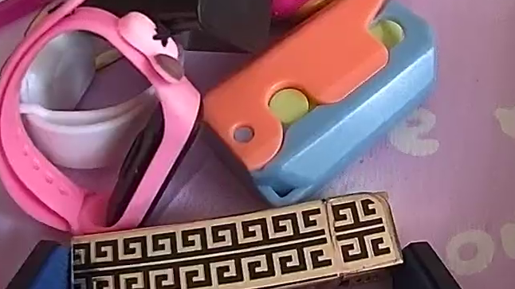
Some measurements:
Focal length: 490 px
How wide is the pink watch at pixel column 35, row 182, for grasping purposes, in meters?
0.048
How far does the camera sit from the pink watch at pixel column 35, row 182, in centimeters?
12.3
